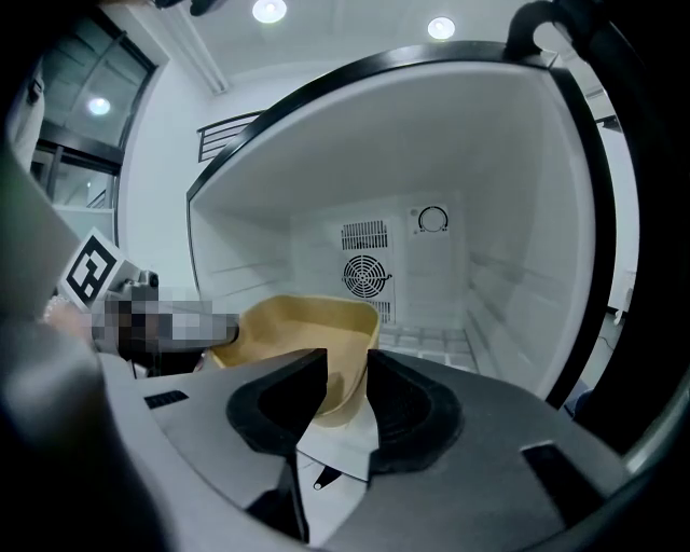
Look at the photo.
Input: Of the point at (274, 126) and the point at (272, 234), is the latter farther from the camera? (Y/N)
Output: Y.
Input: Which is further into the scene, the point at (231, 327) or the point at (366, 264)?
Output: The point at (366, 264).
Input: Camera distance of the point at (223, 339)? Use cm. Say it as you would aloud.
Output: Thirteen centimetres.
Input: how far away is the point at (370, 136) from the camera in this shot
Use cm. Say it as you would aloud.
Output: Ten centimetres.
